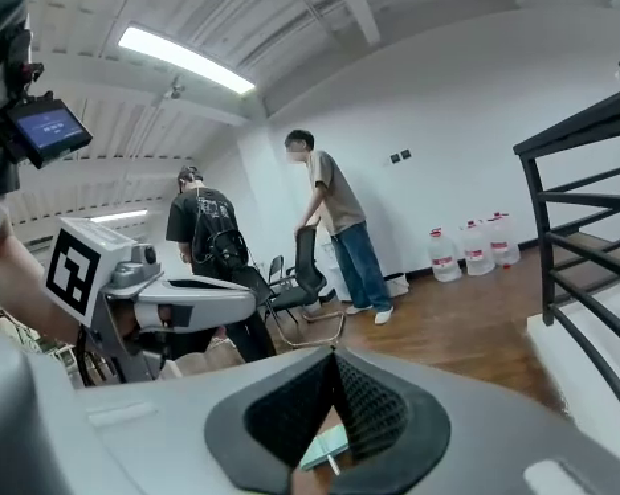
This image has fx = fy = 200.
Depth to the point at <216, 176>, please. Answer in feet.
~9.9 ft
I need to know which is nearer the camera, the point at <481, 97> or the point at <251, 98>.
the point at <481, 97>
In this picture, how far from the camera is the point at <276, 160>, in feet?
~7.5 ft
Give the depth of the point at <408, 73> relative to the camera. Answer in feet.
~4.9 ft
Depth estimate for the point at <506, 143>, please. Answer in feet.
~4.0 ft
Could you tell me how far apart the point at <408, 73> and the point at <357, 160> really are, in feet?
~3.5 ft
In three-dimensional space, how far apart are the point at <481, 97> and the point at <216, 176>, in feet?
~11.6 ft
